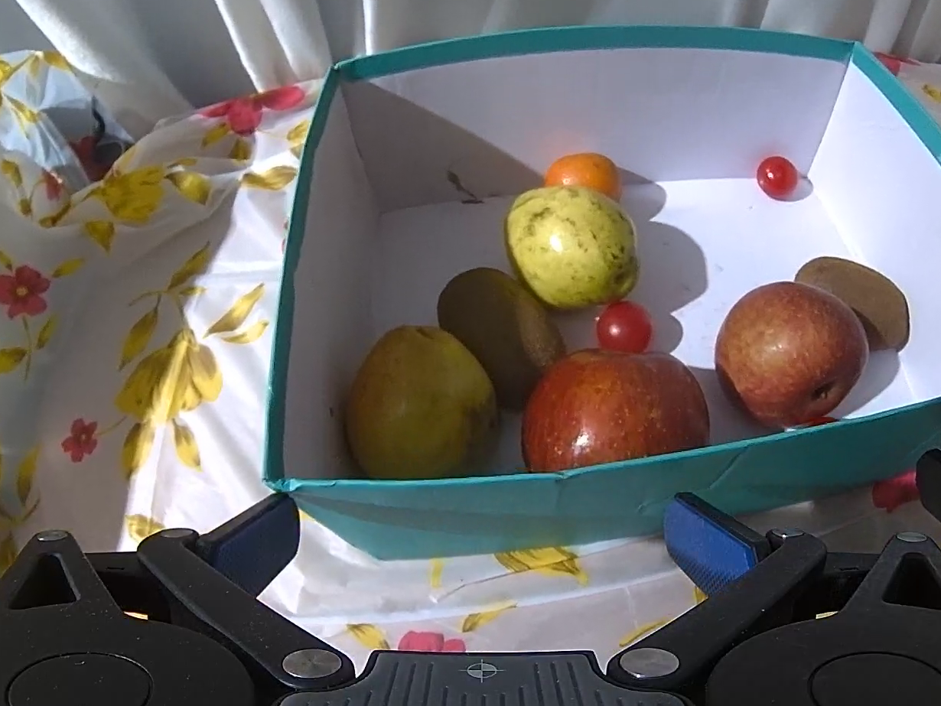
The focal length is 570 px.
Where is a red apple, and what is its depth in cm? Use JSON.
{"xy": [599, 408], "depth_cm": 18.3}
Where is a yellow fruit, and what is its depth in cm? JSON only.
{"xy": [421, 404], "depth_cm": 20.4}
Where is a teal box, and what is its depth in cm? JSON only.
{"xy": [424, 138], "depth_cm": 28.7}
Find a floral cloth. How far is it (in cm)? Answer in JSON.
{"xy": [72, 294], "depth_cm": 31.4}
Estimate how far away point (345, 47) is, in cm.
38.4
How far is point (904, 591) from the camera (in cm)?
7.3
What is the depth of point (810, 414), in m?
0.21
